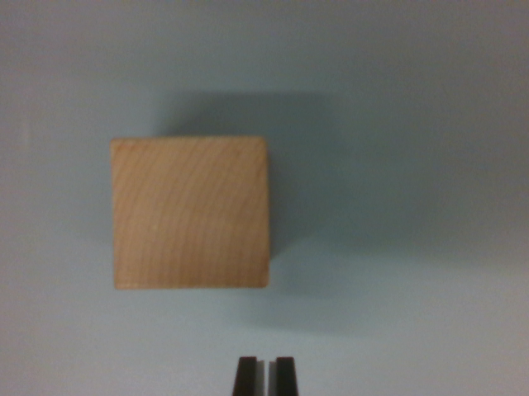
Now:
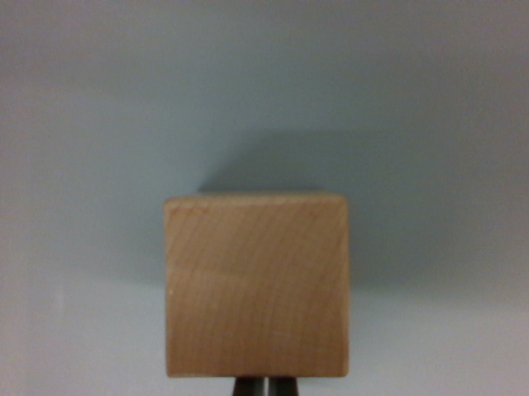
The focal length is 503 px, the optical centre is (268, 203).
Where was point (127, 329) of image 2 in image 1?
[83, 174]
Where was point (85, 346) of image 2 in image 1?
[46, 190]
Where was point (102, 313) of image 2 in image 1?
[61, 160]
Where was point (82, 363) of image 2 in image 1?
[44, 205]
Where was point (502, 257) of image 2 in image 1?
[405, 102]
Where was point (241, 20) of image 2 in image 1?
out of view
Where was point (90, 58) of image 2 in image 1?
out of view
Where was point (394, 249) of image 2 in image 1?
[313, 98]
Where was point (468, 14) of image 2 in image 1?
out of view
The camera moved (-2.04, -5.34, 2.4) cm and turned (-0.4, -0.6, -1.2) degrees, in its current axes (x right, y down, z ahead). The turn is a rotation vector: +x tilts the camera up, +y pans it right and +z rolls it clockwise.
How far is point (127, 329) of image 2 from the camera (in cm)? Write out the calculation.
In image 1: (83, 174)
Lens distortion: small
Corrected for the turn = (83, 174) rotated by (0.4, 0.6, 1.2) degrees = (90, 167)
Parallax in y = 167 − 329 = -162 px
Pixels from centre = 167 − 203 = -36 px
Depth = (focal length × move down − pixels from centre × move ahead) ÷ parallax = (503 × (-5.34) − (-36) × 2.4) ÷ (-162) = (-2686.02 − (-86.4)) ÷ (-162) = -2599.62 ÷ (-162) = 16.0 cm
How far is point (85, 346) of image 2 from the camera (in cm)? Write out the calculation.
In image 1: (46, 190)
Lens distortion: small
Corrected for the turn = (46, 190) rotated by (0.4, 0.6, 1.2) degrees = (53, 182)
Parallax in y = 182 − 346 = -164 px
Pixels from centre = 182 − 203 = -21 px
Depth = (focal length × move down − pixels from centre × move ahead) ÷ parallax = (503 × (-5.34) − (-21) × 2.4) ÷ (-164) = (-2686.02 − (-50.4)) ÷ (-164) = -2635.62 ÷ (-164) = 16.1 cm
